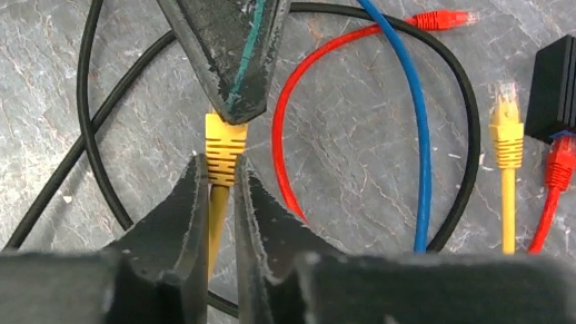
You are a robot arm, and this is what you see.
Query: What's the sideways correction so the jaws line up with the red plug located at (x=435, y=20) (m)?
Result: 0.140 metres right.
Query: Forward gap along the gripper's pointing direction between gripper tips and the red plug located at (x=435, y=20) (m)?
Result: Roughly 0.168 metres.
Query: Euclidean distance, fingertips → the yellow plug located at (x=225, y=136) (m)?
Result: Roughly 0.010 metres.
